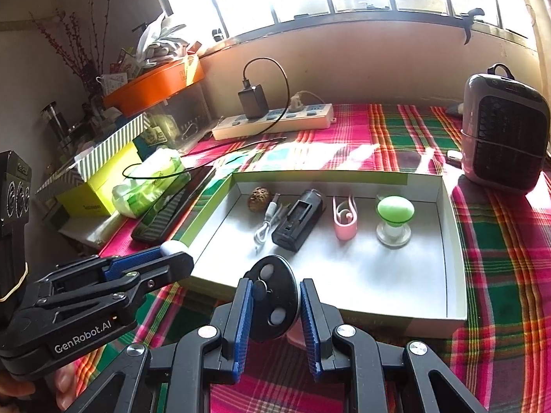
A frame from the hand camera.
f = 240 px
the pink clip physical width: 2.2 centimeters
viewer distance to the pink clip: 22.0 centimeters
